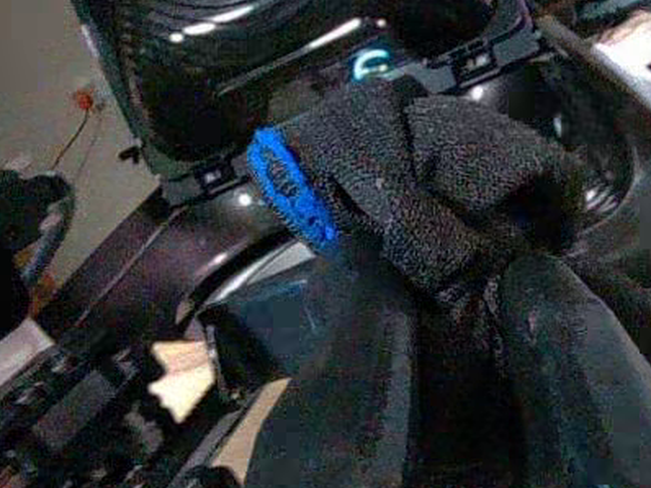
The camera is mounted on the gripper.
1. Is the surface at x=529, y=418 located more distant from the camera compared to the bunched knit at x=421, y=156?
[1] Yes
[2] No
2
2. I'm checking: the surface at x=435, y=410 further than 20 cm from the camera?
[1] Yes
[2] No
2
